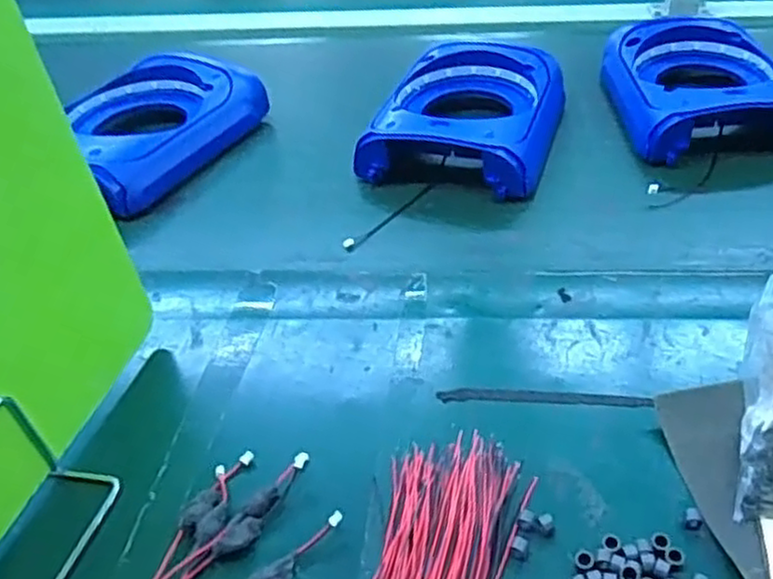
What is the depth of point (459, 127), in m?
0.695
